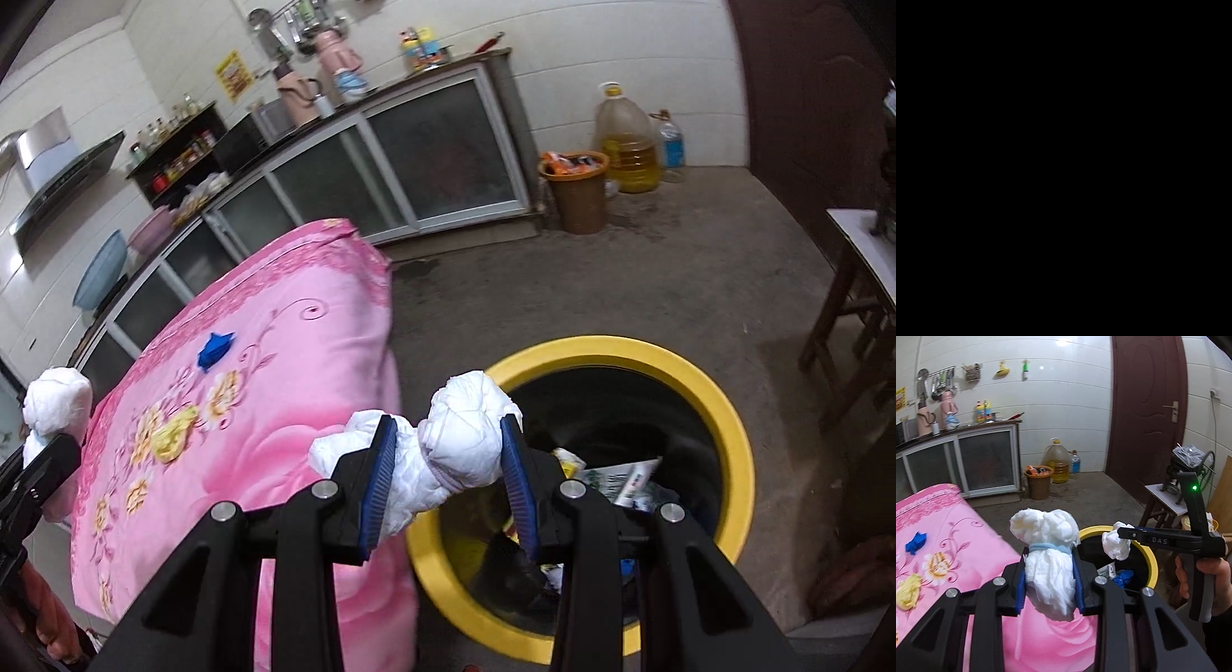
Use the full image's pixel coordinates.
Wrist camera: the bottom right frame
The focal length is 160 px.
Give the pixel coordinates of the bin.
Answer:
[1151, 563]

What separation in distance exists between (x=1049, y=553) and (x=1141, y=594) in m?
0.06

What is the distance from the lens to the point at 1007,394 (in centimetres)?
132.3

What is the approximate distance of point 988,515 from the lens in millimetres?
1265

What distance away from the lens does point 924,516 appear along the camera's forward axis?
1.274 feet

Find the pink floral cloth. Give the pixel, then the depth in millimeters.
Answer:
(958, 538), 339 millimeters

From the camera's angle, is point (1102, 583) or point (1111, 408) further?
point (1111, 408)

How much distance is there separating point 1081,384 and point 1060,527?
1.99m

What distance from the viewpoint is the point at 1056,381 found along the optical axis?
4.550ft

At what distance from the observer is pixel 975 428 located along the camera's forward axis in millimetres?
974

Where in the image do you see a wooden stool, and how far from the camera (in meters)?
(1163, 504), 0.806 meters

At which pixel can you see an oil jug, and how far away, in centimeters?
[1057,461], 172.1 centimeters

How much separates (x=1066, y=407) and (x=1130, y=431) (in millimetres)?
768

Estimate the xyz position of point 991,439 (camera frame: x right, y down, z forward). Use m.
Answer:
(-0.557, -0.520, 1.080)

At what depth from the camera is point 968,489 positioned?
1.22m

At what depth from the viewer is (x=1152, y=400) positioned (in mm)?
1075

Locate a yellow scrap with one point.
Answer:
(907, 594)

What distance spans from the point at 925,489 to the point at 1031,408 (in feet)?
4.65

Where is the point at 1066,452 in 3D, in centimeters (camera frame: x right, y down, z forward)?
(4.1, -58.1, 174.0)

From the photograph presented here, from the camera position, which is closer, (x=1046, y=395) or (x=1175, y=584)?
(x=1175, y=584)

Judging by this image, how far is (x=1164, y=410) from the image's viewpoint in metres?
0.99

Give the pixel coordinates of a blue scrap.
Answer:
(916, 543)

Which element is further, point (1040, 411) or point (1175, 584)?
point (1040, 411)
